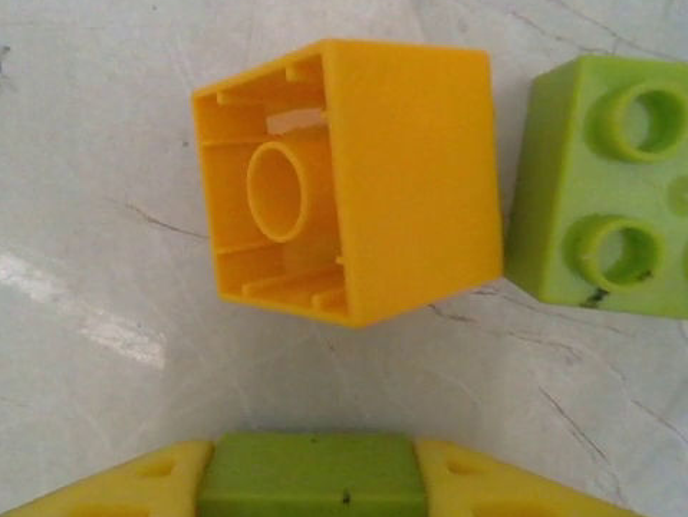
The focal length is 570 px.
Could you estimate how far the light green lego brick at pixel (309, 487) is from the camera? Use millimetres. 77 millimetres or so.
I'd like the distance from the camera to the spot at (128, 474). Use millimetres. The spot at (128, 474) sits about 77 millimetres away.
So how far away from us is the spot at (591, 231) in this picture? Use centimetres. I'd say 7.3 centimetres.
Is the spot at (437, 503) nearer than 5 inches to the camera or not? yes
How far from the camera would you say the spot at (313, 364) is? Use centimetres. Roughly 9.6 centimetres from the viewpoint.
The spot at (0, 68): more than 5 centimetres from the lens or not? yes
